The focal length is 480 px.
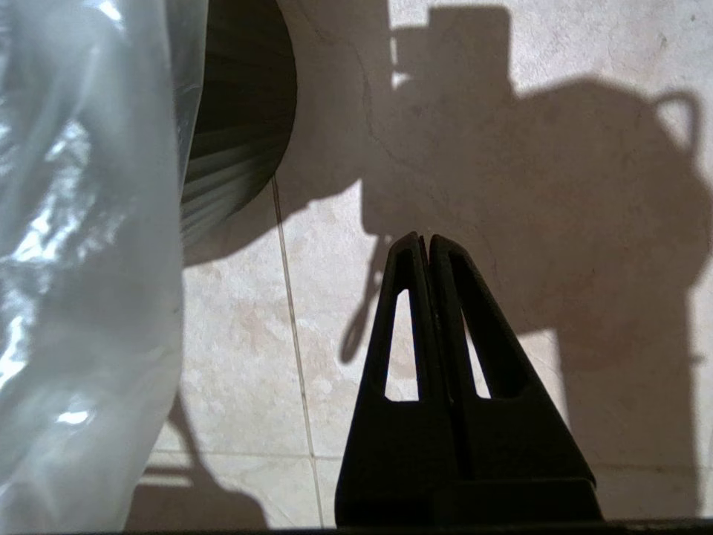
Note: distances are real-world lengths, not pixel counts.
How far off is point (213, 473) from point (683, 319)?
0.386m

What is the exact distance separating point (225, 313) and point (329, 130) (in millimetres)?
157

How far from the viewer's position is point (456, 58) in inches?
11.04

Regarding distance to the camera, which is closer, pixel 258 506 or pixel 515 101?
pixel 515 101

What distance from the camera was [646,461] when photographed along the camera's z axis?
34.2 centimetres

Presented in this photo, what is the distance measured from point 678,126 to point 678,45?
0.145 feet

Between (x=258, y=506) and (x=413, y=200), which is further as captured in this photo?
(x=258, y=506)

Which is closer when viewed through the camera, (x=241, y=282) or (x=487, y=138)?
(x=487, y=138)

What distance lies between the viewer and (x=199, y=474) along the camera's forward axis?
0.425m

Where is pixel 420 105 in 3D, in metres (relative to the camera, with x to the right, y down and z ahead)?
(0.039, -0.099, 0.293)

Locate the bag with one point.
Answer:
[43, 260]

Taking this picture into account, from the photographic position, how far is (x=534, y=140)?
0.938ft

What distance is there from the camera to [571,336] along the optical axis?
1.054 ft

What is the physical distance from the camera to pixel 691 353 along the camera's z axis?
0.309 metres

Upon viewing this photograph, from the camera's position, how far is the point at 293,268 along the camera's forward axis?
344 mm

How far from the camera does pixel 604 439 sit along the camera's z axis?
342 mm

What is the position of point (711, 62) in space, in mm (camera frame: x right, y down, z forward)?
(199, -115, 254)

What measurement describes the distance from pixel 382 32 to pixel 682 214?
0.701 ft
